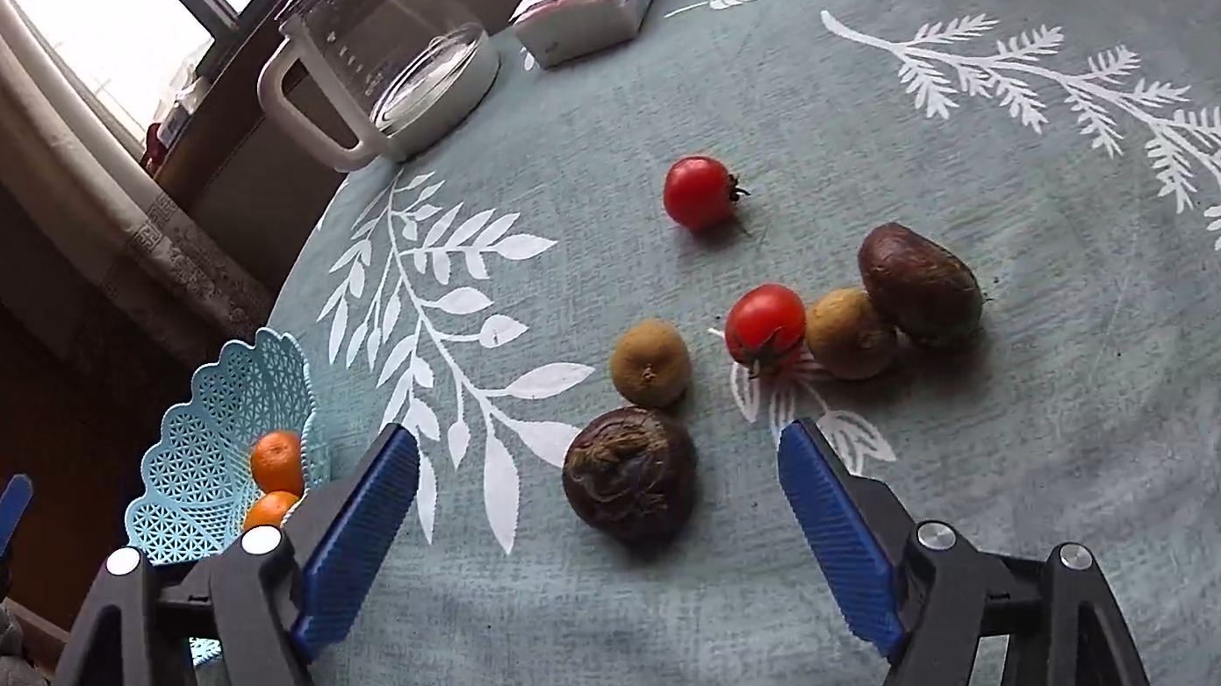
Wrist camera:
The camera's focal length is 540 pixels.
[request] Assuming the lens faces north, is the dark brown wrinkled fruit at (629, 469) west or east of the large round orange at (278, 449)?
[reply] east
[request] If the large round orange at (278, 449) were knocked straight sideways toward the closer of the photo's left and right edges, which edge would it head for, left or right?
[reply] left
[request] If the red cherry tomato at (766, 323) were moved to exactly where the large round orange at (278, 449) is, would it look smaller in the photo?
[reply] yes
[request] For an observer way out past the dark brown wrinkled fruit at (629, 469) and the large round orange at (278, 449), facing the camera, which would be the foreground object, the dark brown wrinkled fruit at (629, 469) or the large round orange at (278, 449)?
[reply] the large round orange
